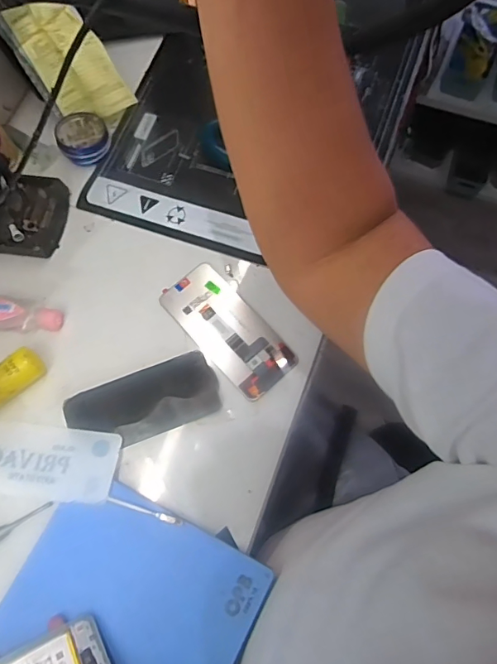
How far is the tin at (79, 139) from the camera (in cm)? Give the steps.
Edges: (55, 139), (110, 139)
Physical size ≈ 6.8 cm
Size in pixels = 110 − 55 = 55 px
Focal length ≈ 460 px
Distance from the camera = focal length × physical size ÷ size in pixels = 460 × 6.8 ÷ 55 = 56.9 cm
